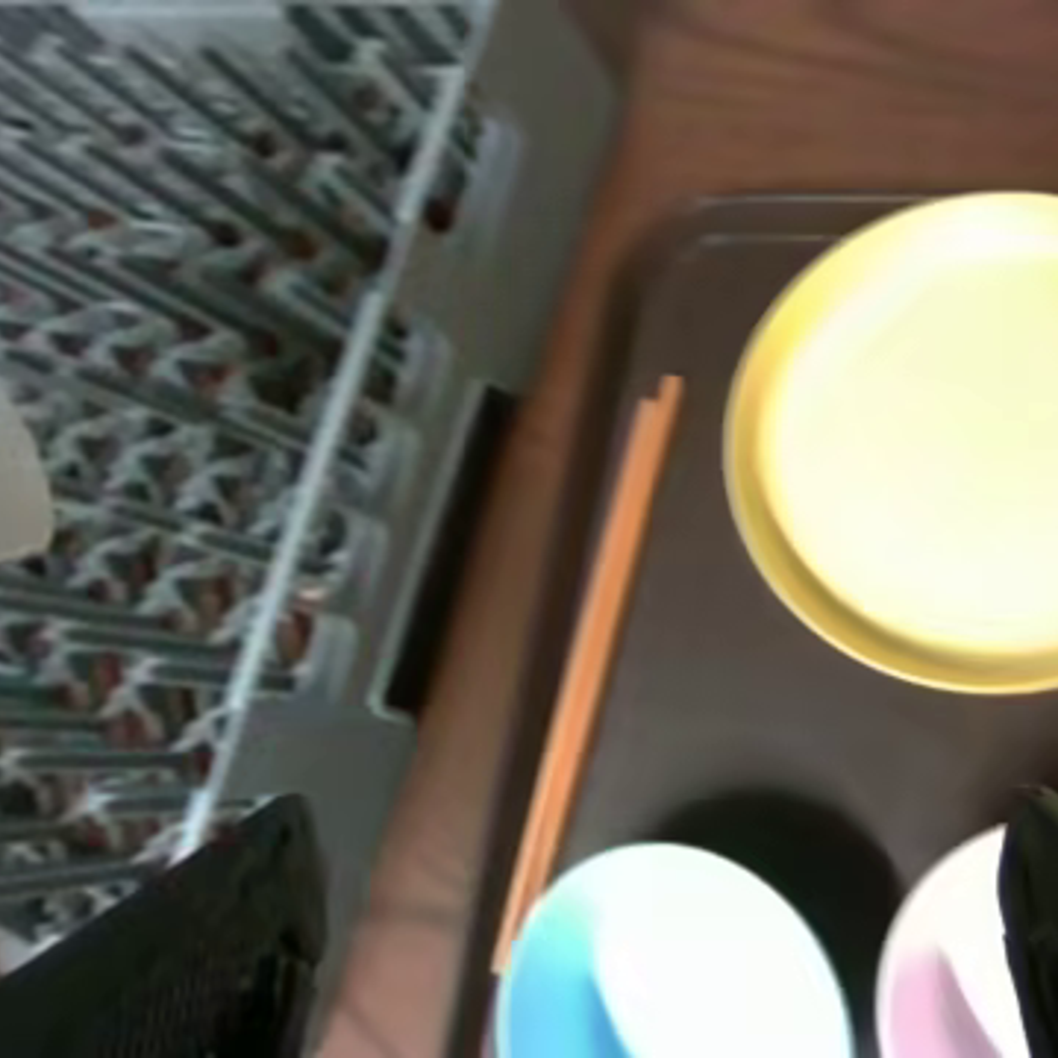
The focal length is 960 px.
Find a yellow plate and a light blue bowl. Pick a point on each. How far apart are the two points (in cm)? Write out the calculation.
Yellow plate: at (1009, 415), depth ≈ 35.6 cm
Light blue bowl: at (668, 965), depth ≈ 35.5 cm
Offset in the image plane ≈ 24.2 cm
Depth offset = 35.6 − 35.5 = 0.1 cm
Distance = √(offset in the image plane² + depth offset²) = √(24.2² + 0.1²) = 24.2 cm
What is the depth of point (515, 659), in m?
0.409
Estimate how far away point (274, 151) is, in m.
0.518
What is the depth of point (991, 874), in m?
0.295
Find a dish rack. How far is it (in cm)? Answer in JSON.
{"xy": [218, 207], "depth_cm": 52.2}
